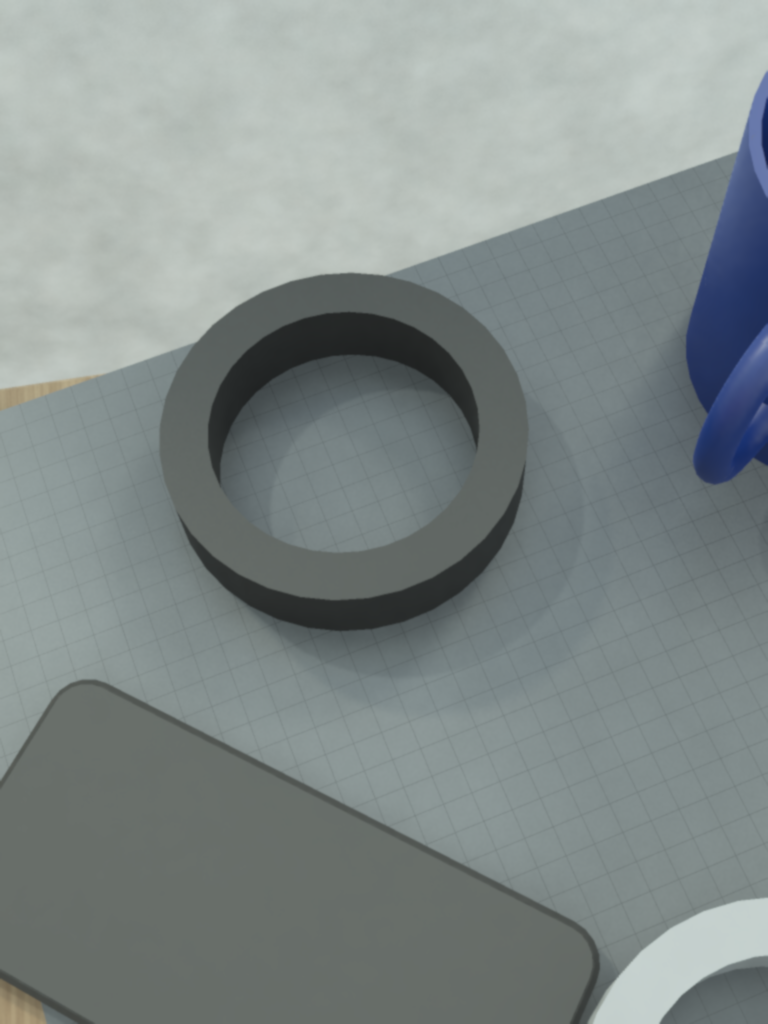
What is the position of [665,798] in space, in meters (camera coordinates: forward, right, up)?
(0.368, 0.074, -0.075)

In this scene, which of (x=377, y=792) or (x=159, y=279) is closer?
(x=377, y=792)

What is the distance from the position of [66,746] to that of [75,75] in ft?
1.557

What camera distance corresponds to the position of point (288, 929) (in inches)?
13.76

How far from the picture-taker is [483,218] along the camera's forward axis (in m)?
0.903

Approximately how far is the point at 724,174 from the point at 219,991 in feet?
0.958

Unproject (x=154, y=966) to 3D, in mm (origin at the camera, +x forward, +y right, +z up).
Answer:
(347, -57, -113)

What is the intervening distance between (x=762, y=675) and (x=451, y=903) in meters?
0.106

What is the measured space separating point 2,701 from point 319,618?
91mm

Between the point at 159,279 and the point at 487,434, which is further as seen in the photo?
the point at 159,279

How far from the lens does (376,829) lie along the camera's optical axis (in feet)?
1.178

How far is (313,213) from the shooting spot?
2.862ft

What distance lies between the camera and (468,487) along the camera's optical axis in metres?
0.381

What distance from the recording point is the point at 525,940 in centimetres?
34.6

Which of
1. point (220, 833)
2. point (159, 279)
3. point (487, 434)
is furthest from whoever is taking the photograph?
point (159, 279)

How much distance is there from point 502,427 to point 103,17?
42.5 cm

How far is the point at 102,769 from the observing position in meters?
0.369

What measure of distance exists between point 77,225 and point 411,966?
0.611 meters

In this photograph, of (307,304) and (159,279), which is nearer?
(307,304)

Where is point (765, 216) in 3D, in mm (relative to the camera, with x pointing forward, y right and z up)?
(333, 91, 70)

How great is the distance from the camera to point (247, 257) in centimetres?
90.3

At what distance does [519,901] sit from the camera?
35.0 cm

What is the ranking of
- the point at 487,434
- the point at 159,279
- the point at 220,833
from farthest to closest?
the point at 159,279, the point at 487,434, the point at 220,833
